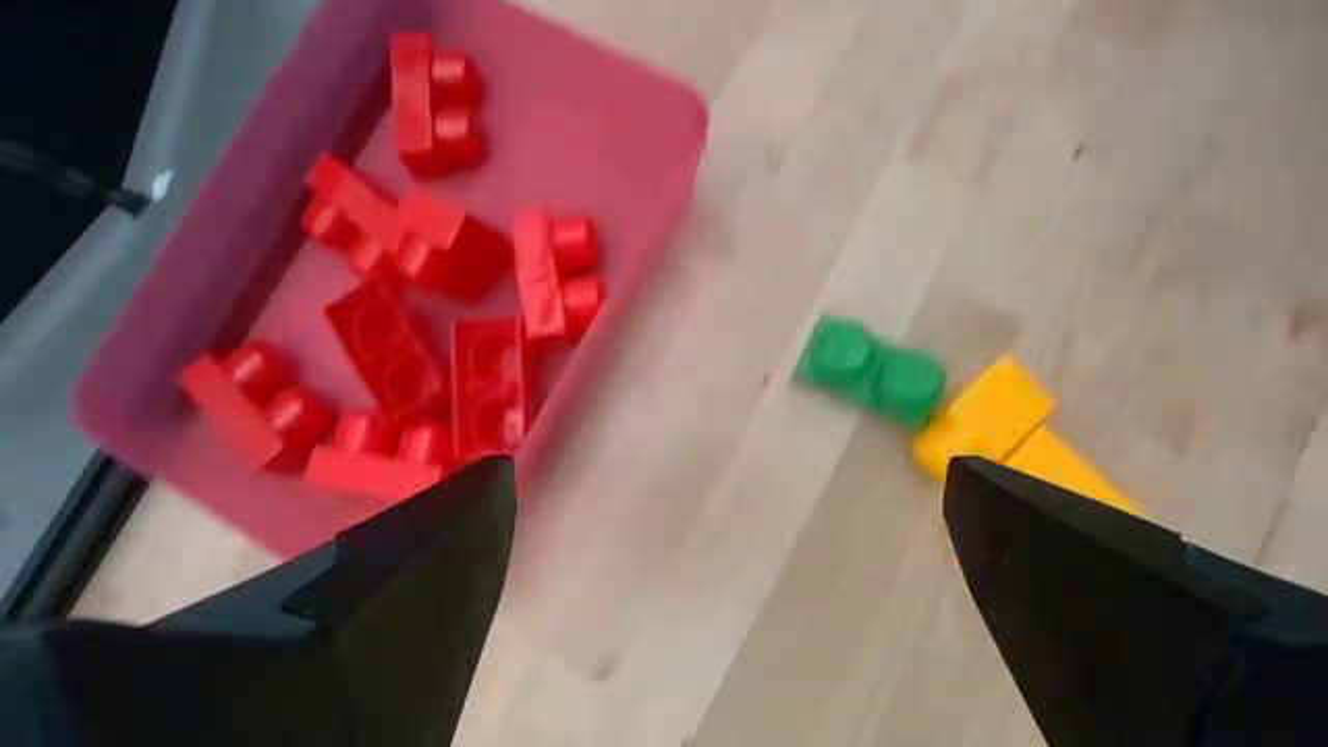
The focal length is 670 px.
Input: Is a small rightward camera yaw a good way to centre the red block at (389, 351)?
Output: no
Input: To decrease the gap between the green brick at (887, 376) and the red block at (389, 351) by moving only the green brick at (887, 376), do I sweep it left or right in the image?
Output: left
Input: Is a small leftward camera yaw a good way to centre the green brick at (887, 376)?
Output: no
